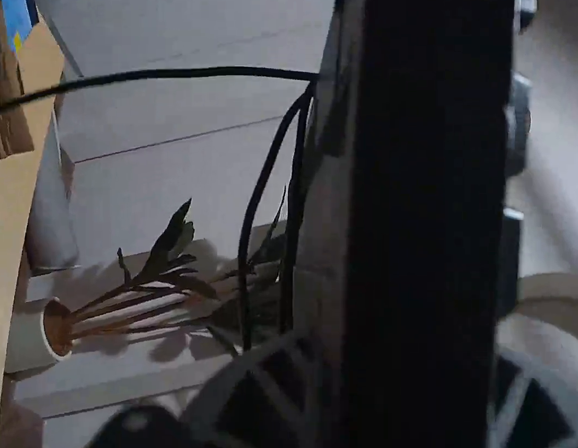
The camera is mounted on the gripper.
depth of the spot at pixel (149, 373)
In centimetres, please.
It's 189.6 centimetres away.
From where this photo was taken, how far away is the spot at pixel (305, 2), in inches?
Approximately 104.6 inches.
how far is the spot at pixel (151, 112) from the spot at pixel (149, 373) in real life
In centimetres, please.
That's roughly 144.5 centimetres.
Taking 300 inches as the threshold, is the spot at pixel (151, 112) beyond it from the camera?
no
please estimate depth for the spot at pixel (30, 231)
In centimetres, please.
Approximately 214.1 centimetres.
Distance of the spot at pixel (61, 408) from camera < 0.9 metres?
no
